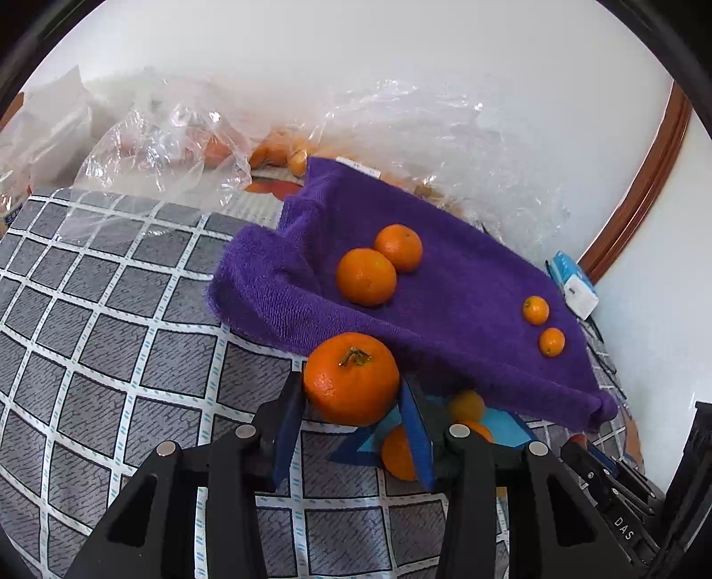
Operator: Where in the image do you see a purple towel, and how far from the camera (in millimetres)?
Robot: (445, 285), 242 mm
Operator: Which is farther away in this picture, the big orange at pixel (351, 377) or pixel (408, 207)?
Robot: pixel (408, 207)
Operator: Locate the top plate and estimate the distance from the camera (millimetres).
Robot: I can't see the top plate here.
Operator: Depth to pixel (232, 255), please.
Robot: 128 mm
